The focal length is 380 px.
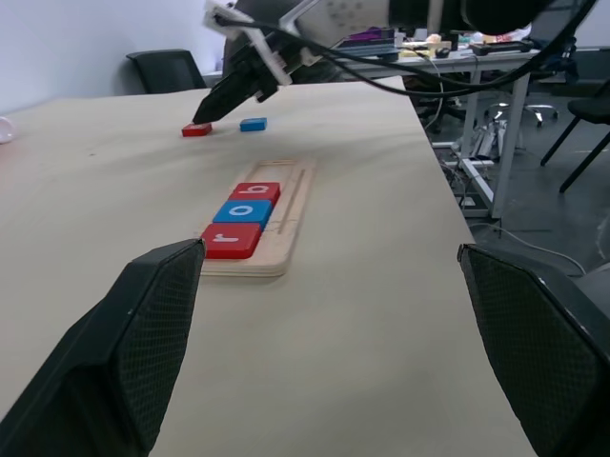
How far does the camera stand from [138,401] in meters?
0.06

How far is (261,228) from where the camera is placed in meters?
0.21

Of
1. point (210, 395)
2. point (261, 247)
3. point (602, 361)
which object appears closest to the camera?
point (602, 361)

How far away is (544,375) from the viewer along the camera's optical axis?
0.07 m

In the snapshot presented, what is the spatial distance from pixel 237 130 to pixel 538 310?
0.37 metres

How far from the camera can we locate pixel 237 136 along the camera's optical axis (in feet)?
1.24

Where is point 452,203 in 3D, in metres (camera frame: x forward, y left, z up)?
(0.240, -0.094, 0.018)

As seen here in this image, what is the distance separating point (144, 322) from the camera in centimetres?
6.3

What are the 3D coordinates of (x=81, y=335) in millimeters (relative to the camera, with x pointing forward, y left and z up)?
(57, 35, -16)

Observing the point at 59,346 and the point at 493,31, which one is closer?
the point at 59,346

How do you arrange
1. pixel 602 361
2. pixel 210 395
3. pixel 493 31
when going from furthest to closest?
pixel 493 31 → pixel 210 395 → pixel 602 361

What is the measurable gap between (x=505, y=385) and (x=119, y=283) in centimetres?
8.0

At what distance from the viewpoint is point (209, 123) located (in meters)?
0.41

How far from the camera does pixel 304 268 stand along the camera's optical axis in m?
0.19

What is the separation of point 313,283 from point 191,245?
0.09 meters

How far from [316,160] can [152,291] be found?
0.868 ft

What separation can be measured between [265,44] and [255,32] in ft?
0.04

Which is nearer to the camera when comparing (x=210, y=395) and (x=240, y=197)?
(x=210, y=395)

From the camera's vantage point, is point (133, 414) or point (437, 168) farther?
point (437, 168)

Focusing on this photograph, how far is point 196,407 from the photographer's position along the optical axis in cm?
9.1

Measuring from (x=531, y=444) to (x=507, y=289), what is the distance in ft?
0.10

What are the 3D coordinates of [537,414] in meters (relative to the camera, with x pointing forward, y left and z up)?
(0.067, -0.042, -0.033)

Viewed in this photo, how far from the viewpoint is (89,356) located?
5.4cm
